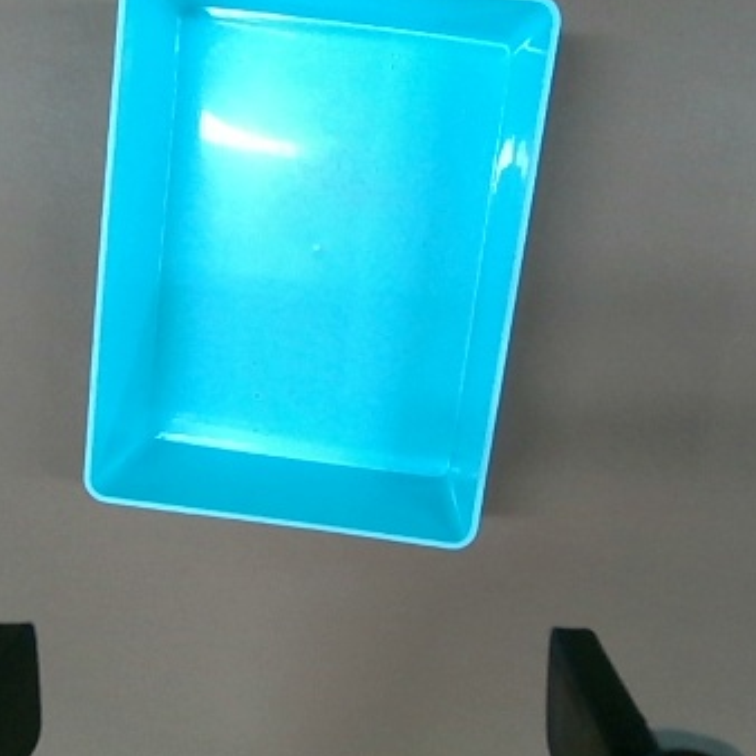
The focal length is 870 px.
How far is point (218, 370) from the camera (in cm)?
61.5
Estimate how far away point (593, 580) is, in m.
0.635
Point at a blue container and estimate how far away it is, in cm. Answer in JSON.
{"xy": [323, 150], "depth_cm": 58.3}
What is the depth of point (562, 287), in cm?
59.5
